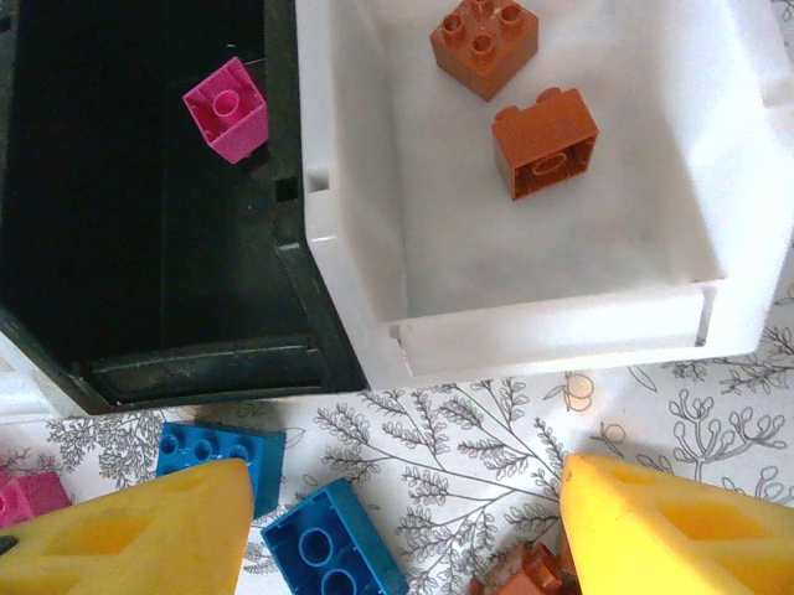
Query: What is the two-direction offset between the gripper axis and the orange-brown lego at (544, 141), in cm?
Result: Shift 4.9 cm to the right and 5.0 cm up.
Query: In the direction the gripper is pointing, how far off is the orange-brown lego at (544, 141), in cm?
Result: Roughly 10.3 cm ahead of the tips.
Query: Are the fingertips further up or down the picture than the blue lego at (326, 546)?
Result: In the picture, the fingertips appear further up.
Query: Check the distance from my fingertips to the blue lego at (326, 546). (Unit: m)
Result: Looks like 0.105 m.
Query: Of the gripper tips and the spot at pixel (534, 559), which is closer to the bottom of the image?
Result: The spot at pixel (534, 559) is closer to the bottom edge than the gripper tips.
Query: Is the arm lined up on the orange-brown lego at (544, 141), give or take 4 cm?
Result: Nope.
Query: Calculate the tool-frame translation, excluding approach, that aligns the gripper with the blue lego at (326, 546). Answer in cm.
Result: To line the gripper up with the blue lego at (326, 546) in its own frame, it should move 2.8 cm to the left and 8.7 cm down.
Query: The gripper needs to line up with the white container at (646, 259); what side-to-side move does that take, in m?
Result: Around 0.092 m to the right.
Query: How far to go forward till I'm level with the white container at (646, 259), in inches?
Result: 3.9 in more.
